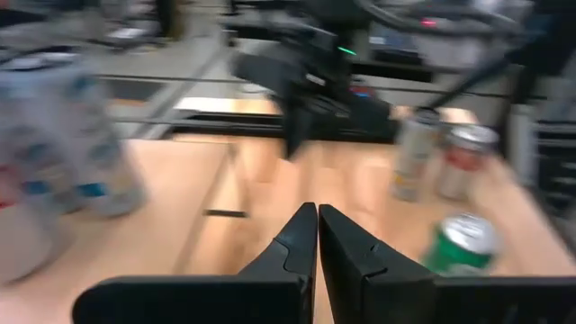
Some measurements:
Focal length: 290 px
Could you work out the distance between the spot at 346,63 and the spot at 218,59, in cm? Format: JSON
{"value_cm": 335.3}

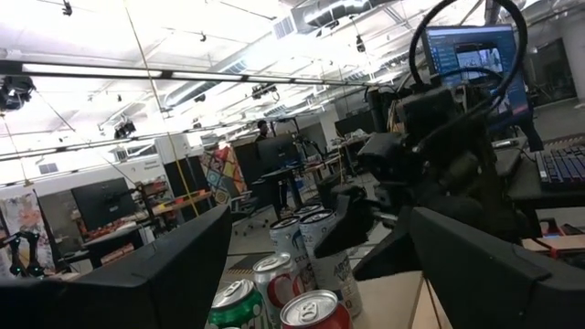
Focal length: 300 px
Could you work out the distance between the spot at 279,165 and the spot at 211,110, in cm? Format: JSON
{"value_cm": 178.1}

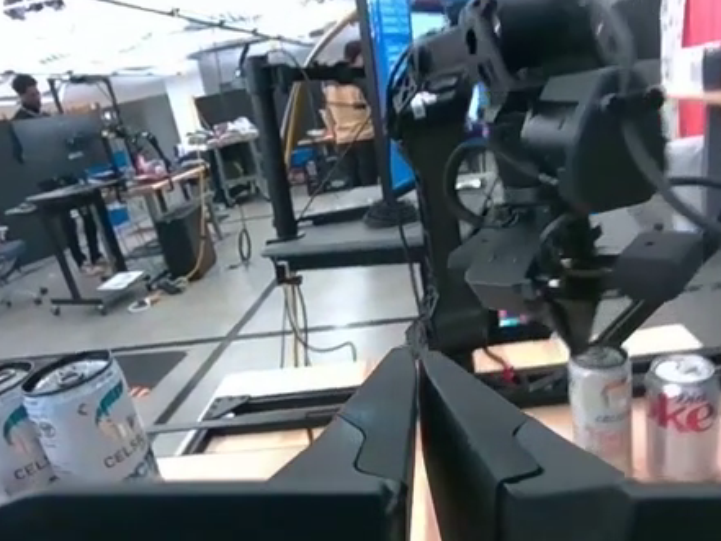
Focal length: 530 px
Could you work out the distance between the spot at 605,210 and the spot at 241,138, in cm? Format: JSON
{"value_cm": 524.1}

